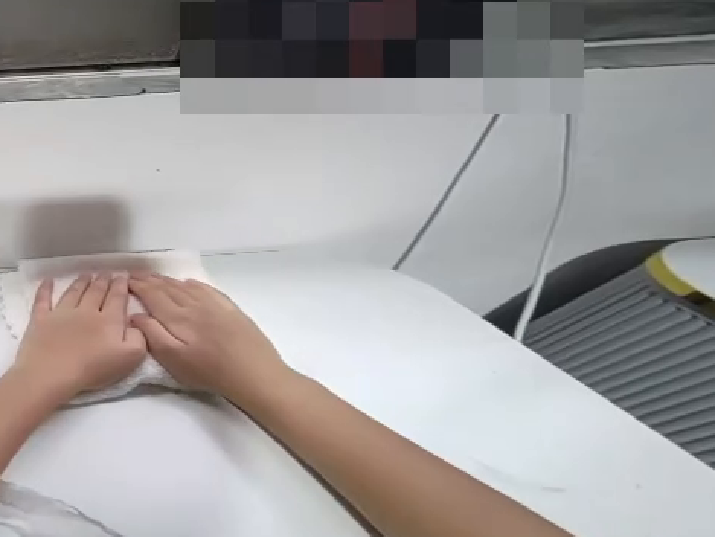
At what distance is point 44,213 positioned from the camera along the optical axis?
419 mm

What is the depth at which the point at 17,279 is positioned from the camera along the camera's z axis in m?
0.392

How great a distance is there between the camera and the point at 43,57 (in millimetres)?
415

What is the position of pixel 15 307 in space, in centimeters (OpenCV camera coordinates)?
(-20.0, 2.9, 37.3)

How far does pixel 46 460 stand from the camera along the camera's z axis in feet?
0.935

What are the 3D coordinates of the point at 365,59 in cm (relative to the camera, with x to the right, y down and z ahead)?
(0.9, -17.4, 44.2)

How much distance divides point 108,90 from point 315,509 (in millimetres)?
382

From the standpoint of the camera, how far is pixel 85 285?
0.409 m

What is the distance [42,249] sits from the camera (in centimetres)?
44.4

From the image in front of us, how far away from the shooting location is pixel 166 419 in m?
0.363

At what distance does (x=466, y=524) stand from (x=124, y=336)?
19.4cm

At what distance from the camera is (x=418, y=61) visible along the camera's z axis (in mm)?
436

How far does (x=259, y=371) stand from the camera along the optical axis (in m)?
0.373

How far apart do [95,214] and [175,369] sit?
0.648ft

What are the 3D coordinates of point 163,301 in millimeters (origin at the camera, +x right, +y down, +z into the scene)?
(-94, 25, 407)
